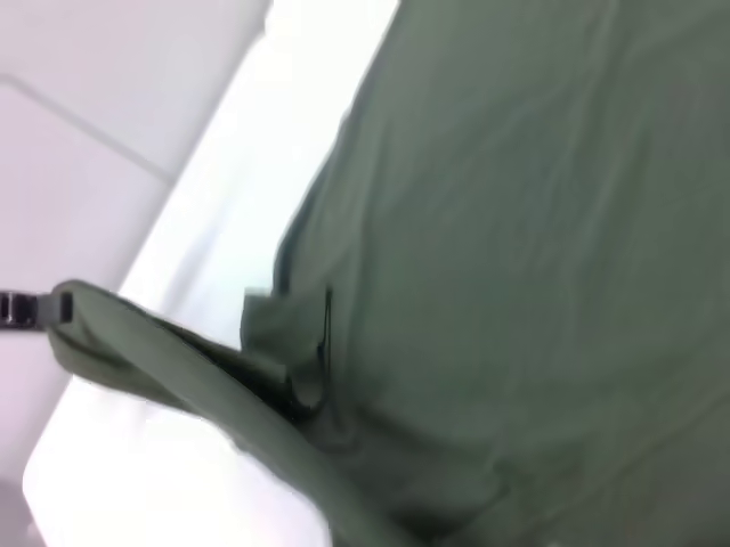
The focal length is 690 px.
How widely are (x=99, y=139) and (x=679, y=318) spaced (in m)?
0.696

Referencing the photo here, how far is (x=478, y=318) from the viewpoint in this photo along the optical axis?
387 mm

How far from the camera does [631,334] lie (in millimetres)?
318

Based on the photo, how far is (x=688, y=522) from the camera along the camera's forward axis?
27.2cm

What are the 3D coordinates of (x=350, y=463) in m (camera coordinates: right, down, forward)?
(-0.012, 0.111, 0.407)

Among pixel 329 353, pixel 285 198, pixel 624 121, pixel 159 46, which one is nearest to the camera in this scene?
pixel 624 121

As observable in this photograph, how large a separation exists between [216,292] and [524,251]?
34.8 cm

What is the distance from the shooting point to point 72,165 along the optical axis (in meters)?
0.794

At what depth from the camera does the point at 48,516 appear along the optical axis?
2.237ft

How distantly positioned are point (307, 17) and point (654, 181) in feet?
1.771

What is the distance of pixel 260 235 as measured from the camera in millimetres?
631

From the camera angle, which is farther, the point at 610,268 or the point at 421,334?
the point at 421,334

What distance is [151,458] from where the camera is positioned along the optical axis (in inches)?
23.28

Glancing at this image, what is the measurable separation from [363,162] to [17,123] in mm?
433

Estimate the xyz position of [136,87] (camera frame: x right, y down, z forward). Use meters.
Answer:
(-0.277, -0.222, 0.820)

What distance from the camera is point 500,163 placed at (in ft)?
1.412

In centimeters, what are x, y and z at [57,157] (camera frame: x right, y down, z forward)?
(-35.2, -13.2, 78.3)

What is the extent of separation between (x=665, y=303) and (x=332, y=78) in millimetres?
440

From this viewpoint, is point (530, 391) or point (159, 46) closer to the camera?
point (530, 391)

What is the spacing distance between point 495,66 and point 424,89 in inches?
2.68

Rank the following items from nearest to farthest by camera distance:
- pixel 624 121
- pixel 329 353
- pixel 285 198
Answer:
1. pixel 624 121
2. pixel 329 353
3. pixel 285 198

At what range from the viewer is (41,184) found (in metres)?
0.778

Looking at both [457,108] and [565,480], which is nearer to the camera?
[565,480]
